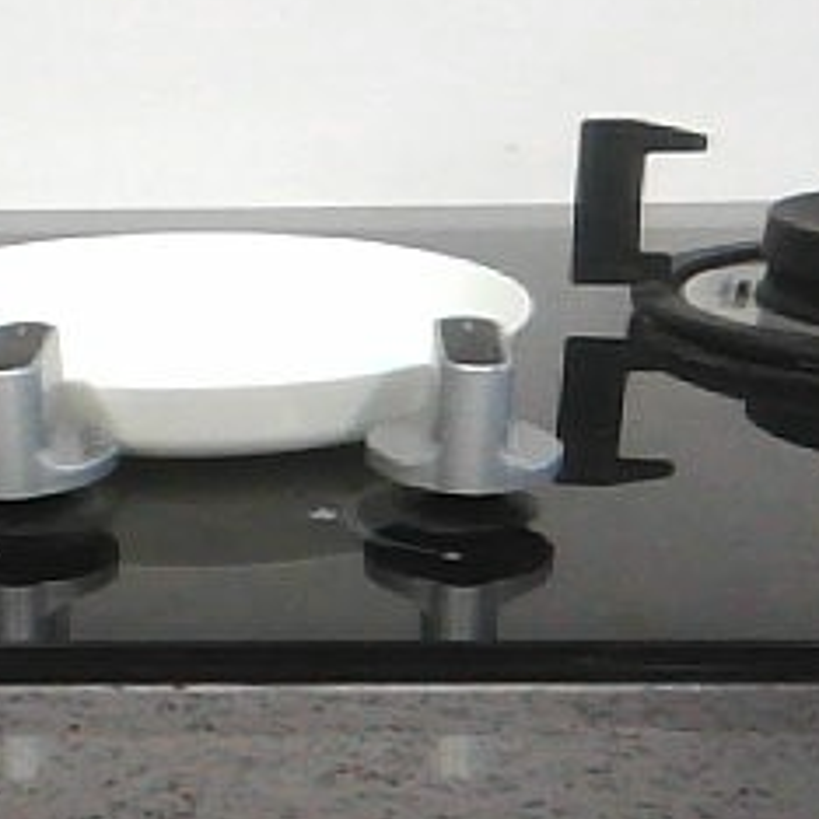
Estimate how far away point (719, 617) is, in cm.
85.2
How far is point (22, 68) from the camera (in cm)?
76.6
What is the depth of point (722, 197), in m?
0.78
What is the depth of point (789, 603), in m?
0.85
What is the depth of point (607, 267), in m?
0.53
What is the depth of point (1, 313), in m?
0.53
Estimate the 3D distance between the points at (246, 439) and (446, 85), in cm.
43.4
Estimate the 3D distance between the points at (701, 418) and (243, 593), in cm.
23.5
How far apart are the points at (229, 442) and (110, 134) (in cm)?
42.8
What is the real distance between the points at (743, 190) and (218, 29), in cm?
24.8
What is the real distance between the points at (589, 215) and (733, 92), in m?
0.29
